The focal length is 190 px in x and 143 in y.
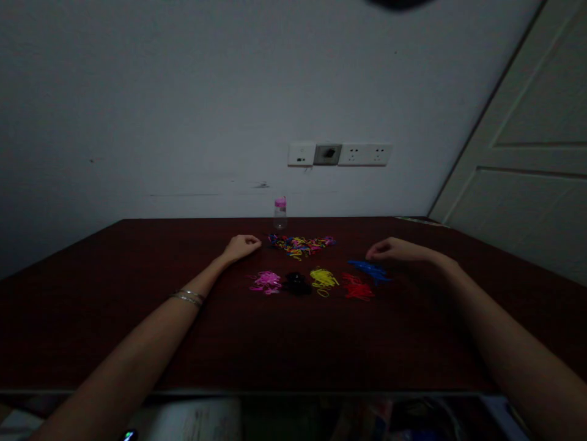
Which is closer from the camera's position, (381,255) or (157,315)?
(157,315)

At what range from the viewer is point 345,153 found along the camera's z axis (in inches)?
25.64

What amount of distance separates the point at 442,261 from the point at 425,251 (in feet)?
0.100

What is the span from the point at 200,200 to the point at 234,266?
0.381 m

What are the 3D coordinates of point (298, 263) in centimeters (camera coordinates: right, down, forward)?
(0.7, 13.5, 46.0)

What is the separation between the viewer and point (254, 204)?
691 mm

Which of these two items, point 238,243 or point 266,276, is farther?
point 238,243

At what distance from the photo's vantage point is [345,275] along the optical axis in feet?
1.426

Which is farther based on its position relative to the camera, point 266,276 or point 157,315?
point 266,276

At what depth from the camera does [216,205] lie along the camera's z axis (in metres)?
0.664

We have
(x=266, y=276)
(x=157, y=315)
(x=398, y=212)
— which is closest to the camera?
(x=157, y=315)

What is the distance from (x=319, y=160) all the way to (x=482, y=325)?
1.949ft

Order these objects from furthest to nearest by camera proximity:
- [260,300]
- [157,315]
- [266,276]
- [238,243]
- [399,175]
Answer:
[399,175], [238,243], [266,276], [260,300], [157,315]

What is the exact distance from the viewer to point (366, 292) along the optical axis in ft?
1.259

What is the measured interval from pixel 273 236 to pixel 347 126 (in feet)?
1.657

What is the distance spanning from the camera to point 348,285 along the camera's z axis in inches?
15.82

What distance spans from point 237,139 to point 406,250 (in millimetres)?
628

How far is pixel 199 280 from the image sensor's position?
32.4 cm

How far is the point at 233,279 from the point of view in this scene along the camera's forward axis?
1.261ft

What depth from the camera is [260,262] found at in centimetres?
45.7

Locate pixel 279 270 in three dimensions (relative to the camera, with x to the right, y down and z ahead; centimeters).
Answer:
(-3.4, 14.9, 42.9)

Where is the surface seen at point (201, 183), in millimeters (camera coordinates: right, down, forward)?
(-333, -173, 629)

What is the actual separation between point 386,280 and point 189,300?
14.96 inches
